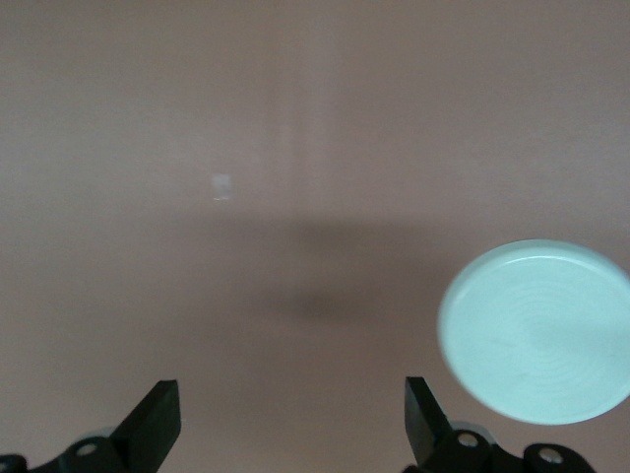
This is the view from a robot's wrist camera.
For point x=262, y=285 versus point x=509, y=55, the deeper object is point x=262, y=285.
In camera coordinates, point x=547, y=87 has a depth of 337 millimeters.
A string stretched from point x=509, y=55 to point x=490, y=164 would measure 97 millimeters.
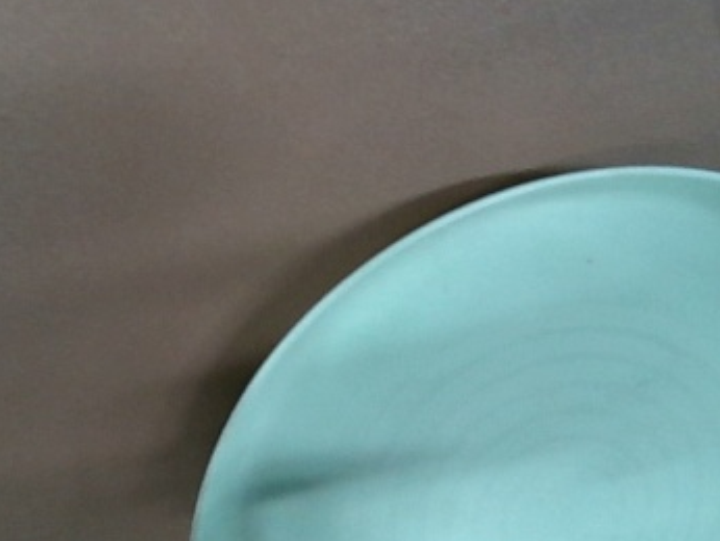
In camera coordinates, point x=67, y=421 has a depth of 176 millimeters.
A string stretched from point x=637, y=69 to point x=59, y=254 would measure 128 millimeters.
